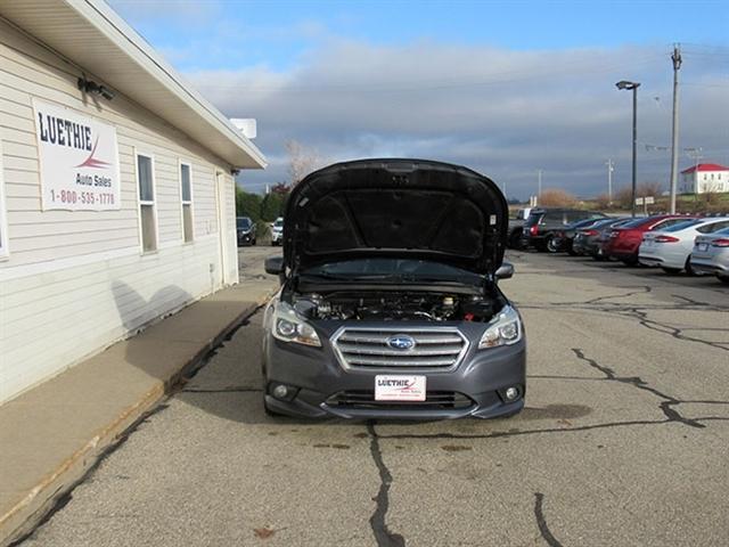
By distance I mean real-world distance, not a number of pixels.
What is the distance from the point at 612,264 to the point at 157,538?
21419 mm

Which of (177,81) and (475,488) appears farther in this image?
(177,81)

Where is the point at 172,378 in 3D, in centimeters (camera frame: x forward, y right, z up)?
(672, -189, -104)

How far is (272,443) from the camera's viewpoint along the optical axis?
4914 mm

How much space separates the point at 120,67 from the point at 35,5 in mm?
2199

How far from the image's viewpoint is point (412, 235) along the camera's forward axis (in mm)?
6781

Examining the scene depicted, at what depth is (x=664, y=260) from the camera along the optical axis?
59.2ft

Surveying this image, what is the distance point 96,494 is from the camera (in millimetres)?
4070

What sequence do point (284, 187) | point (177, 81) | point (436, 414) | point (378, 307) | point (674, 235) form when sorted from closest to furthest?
point (436, 414), point (378, 307), point (177, 81), point (674, 235), point (284, 187)

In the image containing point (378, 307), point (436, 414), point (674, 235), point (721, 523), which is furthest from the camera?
point (674, 235)

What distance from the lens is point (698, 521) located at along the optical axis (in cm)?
363

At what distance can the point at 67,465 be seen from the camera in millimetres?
4355

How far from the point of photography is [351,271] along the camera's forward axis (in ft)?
20.5

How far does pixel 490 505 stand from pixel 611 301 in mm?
10099

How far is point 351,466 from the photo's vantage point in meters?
4.48

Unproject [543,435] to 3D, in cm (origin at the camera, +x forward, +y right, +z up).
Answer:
(505, 133, -120)

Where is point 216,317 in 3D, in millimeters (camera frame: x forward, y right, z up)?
(10508, -2272, -675)

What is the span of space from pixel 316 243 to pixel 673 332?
5.76m

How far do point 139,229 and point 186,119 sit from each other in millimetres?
2381

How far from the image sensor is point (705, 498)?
3.91 m

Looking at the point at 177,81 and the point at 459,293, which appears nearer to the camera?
the point at 459,293

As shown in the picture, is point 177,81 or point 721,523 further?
point 177,81

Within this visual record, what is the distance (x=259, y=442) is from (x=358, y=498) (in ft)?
3.96
